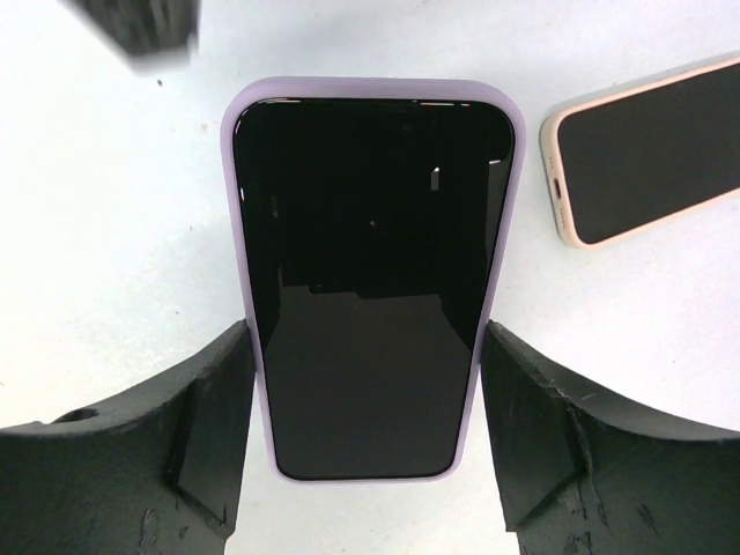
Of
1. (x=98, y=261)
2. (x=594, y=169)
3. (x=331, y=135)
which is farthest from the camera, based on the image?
(x=594, y=169)

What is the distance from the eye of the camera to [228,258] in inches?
8.02

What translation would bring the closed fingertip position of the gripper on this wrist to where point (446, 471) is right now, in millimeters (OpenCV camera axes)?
(30, 60, 31)

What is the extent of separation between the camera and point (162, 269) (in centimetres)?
19.7

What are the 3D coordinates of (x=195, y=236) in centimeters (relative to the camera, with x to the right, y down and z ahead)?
(-7.9, -2.0, 19.9)

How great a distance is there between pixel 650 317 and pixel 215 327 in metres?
0.250

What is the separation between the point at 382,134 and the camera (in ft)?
0.363

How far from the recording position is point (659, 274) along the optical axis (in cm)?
27.0

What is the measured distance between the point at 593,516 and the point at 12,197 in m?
0.221

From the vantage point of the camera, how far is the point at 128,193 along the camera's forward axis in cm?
18.9

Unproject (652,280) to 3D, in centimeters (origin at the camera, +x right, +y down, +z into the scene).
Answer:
(16.7, 0.0, 26.9)

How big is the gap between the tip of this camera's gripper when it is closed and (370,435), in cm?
4.4

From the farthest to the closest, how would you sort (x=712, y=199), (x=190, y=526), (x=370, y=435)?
1. (x=712, y=199)
2. (x=370, y=435)
3. (x=190, y=526)

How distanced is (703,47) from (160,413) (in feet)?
1.063

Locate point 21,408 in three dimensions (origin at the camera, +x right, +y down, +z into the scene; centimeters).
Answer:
(-15.1, 5.4, 19.0)

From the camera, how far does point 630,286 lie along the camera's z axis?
266 millimetres

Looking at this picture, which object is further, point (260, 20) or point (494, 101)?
point (260, 20)

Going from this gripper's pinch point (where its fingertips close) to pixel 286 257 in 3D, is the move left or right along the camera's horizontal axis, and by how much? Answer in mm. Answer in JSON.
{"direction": "left", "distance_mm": 23}

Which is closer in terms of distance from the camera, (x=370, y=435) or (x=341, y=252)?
(x=341, y=252)

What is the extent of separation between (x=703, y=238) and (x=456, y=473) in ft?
0.680

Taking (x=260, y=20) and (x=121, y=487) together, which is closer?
(x=121, y=487)

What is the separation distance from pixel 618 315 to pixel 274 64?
0.231m

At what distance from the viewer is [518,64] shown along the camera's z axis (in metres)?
0.226

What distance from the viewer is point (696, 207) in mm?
259

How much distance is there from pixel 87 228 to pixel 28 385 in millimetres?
72

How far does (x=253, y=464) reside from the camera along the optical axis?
221 mm

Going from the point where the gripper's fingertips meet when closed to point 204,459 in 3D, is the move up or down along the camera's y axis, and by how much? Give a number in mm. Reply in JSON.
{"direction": "down", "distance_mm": 22}
